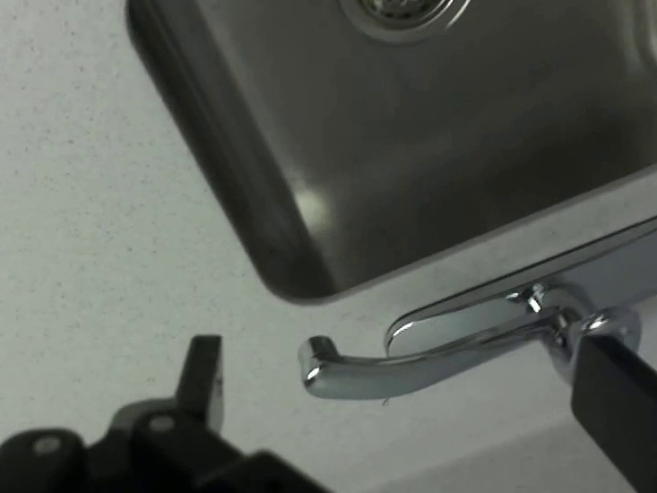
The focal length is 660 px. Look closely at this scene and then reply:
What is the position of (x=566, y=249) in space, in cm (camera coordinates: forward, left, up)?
(50.6, -17.4, -0.3)

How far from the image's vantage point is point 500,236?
1.615 feet

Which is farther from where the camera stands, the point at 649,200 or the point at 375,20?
the point at 375,20

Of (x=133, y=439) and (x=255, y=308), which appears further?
(x=255, y=308)

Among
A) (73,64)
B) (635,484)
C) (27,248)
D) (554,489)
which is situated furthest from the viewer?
(554,489)

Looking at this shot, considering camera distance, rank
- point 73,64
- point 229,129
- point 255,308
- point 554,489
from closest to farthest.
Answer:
point 73,64 → point 255,308 → point 229,129 → point 554,489

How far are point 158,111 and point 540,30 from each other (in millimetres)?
346

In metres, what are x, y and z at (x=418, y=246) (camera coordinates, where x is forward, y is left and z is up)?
(0.548, -0.072, -0.001)

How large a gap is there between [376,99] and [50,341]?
341 millimetres

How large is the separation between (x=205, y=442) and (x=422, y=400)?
1.559 ft

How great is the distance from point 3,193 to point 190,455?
14.85 inches

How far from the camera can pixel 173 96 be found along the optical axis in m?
0.418

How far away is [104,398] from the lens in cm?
51.7

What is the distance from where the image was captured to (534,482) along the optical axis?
2.073 feet

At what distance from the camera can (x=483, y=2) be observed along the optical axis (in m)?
0.567

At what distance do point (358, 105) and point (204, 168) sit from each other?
0.198 metres

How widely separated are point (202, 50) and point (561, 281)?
332mm

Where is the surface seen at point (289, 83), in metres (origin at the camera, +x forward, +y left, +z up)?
(0.570, 0.034, 0.140)

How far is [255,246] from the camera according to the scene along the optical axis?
1.632ft

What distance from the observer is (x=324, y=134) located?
59.6cm

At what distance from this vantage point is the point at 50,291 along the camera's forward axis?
462mm

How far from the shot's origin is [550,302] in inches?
19.56

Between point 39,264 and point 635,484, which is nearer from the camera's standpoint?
point 635,484
